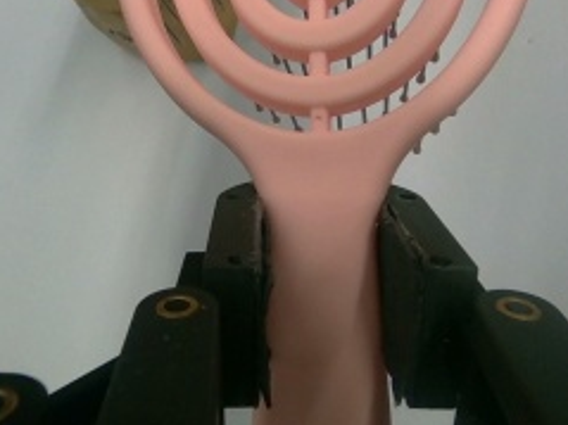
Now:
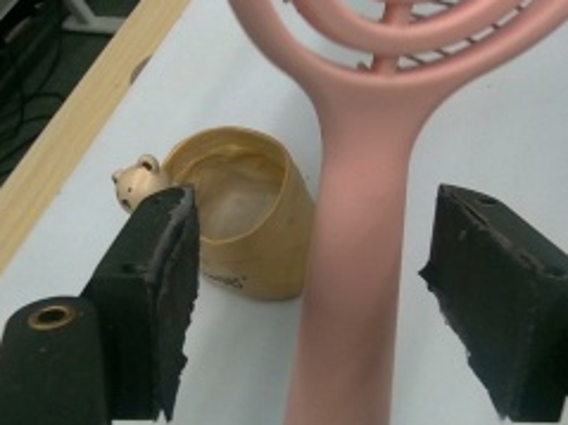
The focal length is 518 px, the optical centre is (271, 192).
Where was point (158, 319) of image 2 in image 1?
on the gripper
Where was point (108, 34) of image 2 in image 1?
out of view
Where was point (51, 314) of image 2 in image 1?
on the gripper
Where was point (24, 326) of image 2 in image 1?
on the gripper
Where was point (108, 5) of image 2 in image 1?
out of view
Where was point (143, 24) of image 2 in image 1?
out of view
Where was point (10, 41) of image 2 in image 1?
out of view
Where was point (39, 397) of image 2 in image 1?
on the gripper
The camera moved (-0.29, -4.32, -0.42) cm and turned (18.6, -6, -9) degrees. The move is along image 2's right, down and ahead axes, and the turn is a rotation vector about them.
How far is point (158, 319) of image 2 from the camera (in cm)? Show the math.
Match in image 1: it moves with the camera, so can't triangulate
Depth: about 7.3 cm
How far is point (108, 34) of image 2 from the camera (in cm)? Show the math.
Match in image 1: out of view, so can't triangulate
Depth: about 186.1 cm
